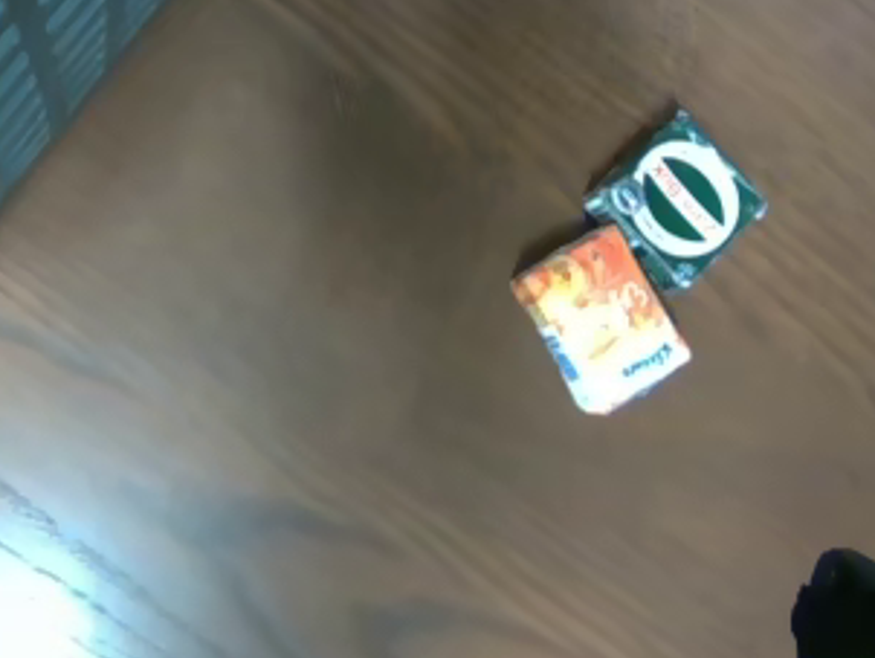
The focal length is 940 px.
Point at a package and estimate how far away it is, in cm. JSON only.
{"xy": [589, 297], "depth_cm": 42.8}
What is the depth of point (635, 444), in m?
0.457
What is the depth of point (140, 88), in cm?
44.0
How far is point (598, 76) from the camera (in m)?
0.477
